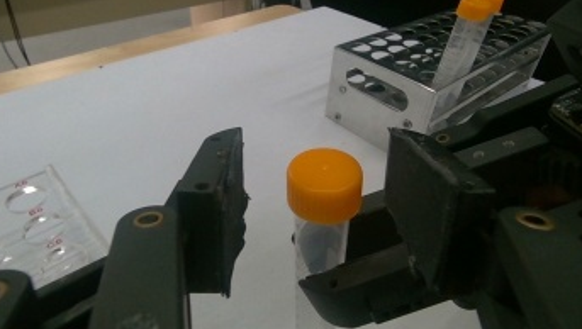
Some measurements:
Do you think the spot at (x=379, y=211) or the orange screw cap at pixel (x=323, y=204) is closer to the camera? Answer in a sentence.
Between the orange screw cap at pixel (x=323, y=204) and the spot at (x=379, y=211), the nearer to the camera turns out to be the orange screw cap at pixel (x=323, y=204).
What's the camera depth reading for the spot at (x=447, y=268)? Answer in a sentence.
Measured from the camera, the spot at (x=447, y=268) is 76 mm away.
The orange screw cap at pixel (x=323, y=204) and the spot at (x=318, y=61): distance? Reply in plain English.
Straight-line distance, the orange screw cap at pixel (x=323, y=204) to the spot at (x=318, y=61): 400 mm.
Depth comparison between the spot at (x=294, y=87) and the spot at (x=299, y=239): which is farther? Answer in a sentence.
Comparing how far the spot at (x=294, y=87) and the spot at (x=299, y=239) are from the camera, the farther is the spot at (x=294, y=87).
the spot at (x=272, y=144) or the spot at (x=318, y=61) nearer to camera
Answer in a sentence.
Comparing the spot at (x=272, y=144) with the spot at (x=318, y=61), the nearer to the camera is the spot at (x=272, y=144).
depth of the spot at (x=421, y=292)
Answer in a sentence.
In camera coordinates, the spot at (x=421, y=292) has a depth of 110 mm.
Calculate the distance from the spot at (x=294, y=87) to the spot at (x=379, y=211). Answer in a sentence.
The distance separating the spot at (x=294, y=87) and the spot at (x=379, y=211) is roughly 291 mm.
